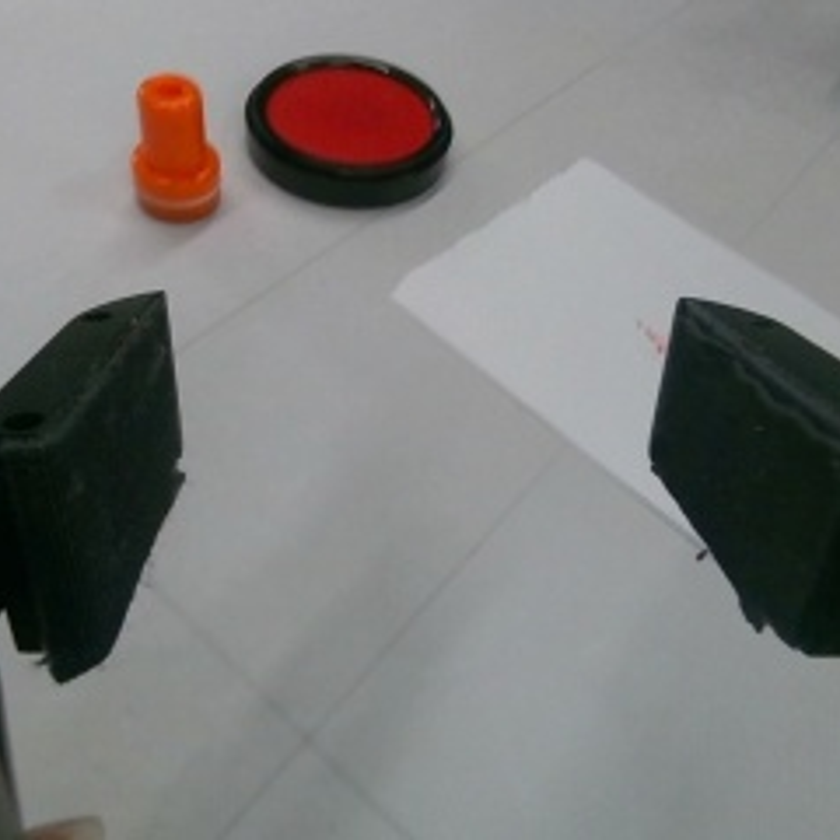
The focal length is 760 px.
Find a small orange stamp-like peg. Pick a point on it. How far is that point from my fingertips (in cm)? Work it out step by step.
Where the fingertips would meet: pixel (401, 387), depth ≈ 10.8 cm
Small orange stamp-like peg: pixel (173, 162), depth ≈ 21.4 cm
Ahead = object depth - fingertip depth = 21.4 - 10.8 = 10.6 cm
Right of the fingertips ≈ -6.0 cm
Down from the fingertips ≈ -6.8 cm
Straight-line distance = √(ahead² + right² + down²) = √(10.6² + (-6.0)² + (-6.8)²) = 13.9 cm
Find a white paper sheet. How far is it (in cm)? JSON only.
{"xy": [551, 292], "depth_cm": 22.9}
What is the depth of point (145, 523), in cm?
9.9
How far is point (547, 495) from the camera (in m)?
0.187
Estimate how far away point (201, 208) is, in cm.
22.7
